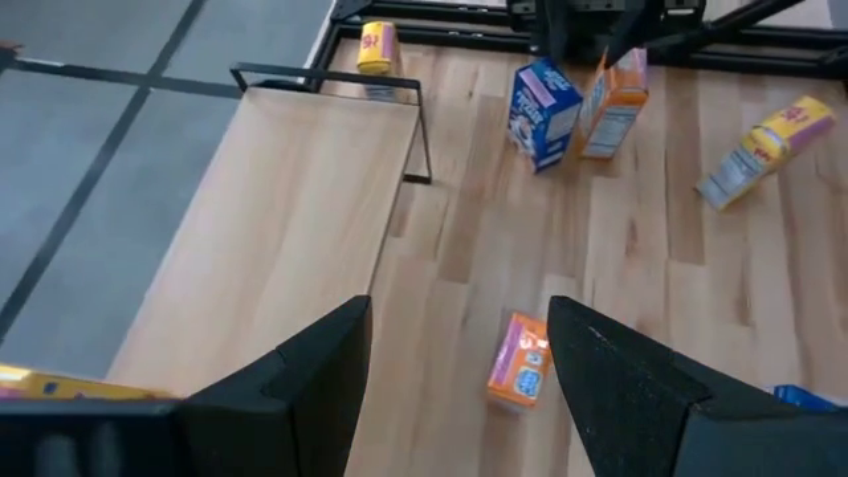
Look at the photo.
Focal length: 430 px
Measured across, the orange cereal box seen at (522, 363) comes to 40 mm.
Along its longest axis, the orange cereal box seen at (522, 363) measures 73 mm.
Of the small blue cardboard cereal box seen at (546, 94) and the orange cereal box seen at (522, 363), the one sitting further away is the small blue cardboard cereal box.
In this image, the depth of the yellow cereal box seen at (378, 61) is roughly 501 mm.
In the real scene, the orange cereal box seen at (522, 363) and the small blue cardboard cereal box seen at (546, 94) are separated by 286 mm, point to point.
